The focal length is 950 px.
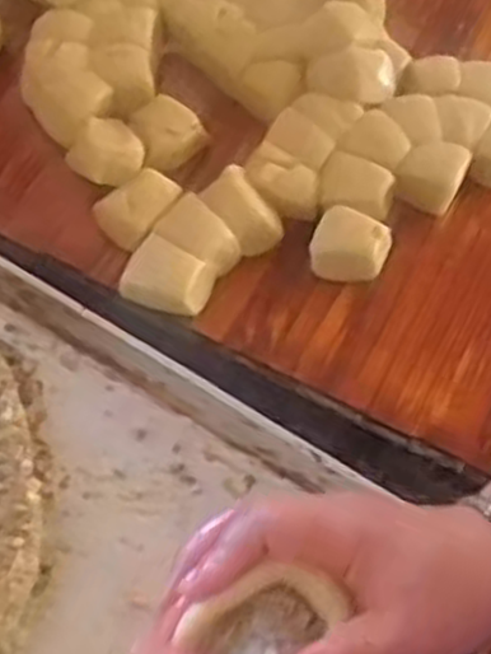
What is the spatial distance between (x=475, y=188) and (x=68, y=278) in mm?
349

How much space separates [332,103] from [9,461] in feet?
1.252

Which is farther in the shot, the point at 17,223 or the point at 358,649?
the point at 17,223

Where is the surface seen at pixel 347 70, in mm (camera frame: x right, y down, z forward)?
(88, -222, 807)

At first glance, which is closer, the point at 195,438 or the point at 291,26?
the point at 195,438

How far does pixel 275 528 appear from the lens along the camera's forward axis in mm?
401

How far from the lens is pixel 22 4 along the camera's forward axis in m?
0.901

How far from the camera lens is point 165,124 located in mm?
798

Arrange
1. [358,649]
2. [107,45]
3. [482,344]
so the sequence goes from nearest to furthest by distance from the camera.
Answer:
[358,649] < [482,344] < [107,45]

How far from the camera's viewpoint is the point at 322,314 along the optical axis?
0.773 metres

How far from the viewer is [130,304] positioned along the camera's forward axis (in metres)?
0.778

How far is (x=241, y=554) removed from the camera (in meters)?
0.398

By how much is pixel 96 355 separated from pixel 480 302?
12.36 inches

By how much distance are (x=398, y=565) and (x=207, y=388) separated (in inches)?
13.56

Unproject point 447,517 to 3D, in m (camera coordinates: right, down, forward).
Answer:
(0.089, 0.083, 0.422)

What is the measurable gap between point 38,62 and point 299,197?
26.5cm

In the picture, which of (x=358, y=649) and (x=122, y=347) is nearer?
(x=358, y=649)

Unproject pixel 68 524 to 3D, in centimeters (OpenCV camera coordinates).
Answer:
(-12.8, 14.3, 73.1)

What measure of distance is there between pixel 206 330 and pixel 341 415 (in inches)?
4.92

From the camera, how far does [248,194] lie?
76.5cm

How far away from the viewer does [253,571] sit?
0.402 meters

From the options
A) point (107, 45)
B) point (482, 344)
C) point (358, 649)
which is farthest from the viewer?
point (107, 45)

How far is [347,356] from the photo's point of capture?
75.1 cm
